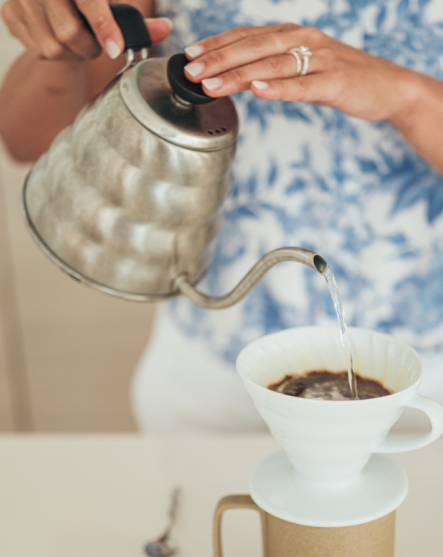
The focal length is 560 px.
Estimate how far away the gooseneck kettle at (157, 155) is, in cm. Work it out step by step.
Endpoints: (113, 4), (328, 273)
Real size ≈ 31.7 cm
Size in the image = √((328 − 113)² + (273 − 4)²) = 344 px
Distance = focal length × real size / size in the image = 560 × 31.7 / 344 = 51.6 cm
